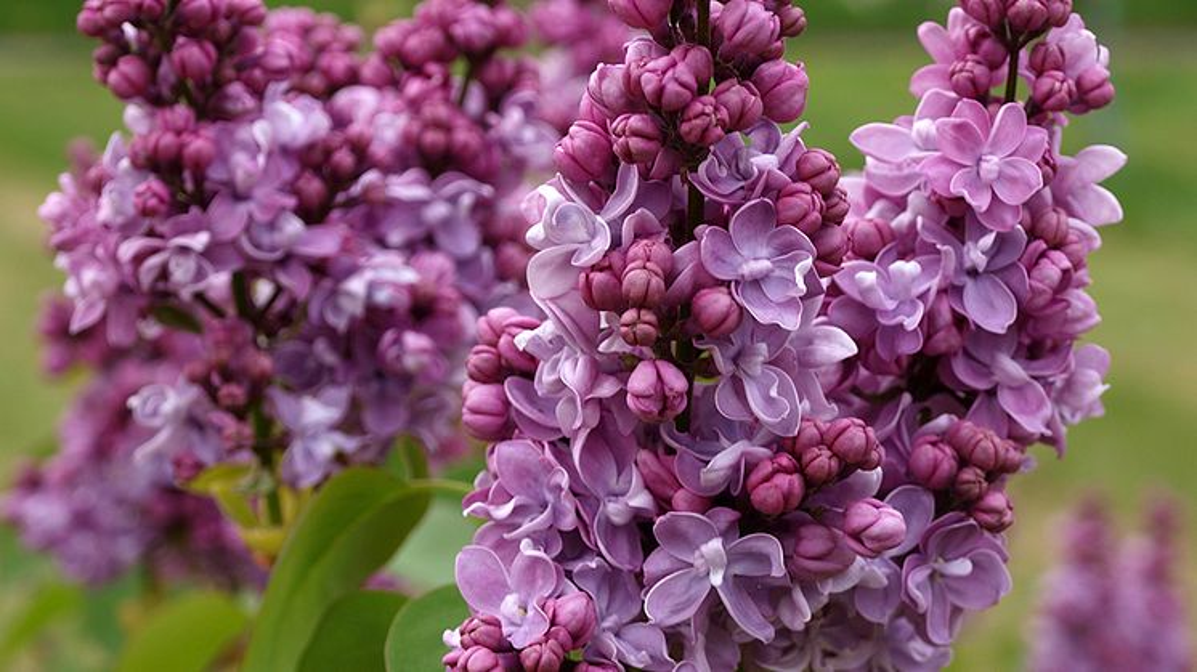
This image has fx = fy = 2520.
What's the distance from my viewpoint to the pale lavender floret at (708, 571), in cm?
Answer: About 37.1 centimetres from the camera.
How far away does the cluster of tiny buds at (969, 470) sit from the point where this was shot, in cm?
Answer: About 38.8 centimetres.
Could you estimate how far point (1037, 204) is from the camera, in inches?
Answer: I'd estimate 16.0 inches.
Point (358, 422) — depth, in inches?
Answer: About 20.1 inches.
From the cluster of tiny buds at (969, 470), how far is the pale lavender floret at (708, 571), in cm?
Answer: Straight line: 4.7 centimetres.
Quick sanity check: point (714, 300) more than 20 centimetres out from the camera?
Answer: yes
